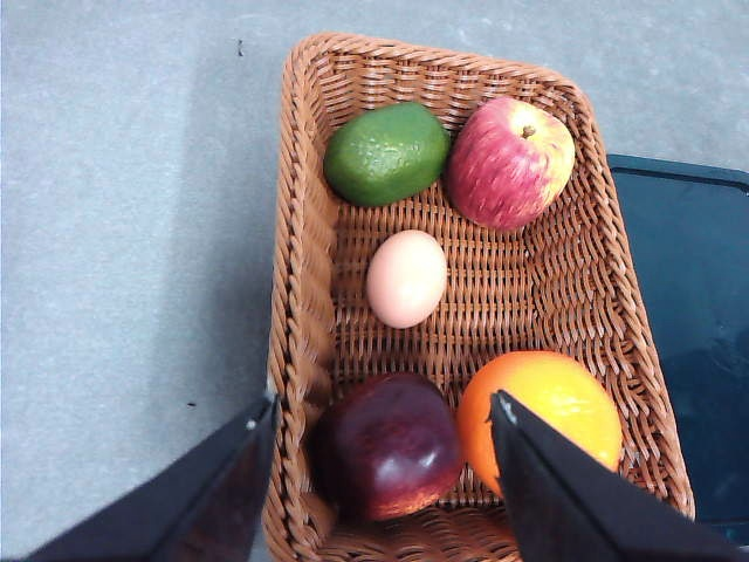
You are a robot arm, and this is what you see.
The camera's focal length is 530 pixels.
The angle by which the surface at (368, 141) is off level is 20 degrees.
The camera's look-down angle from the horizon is 63 degrees.
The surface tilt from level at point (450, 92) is 70 degrees.
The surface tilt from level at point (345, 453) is 49 degrees.
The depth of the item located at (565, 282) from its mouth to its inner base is 54 mm.
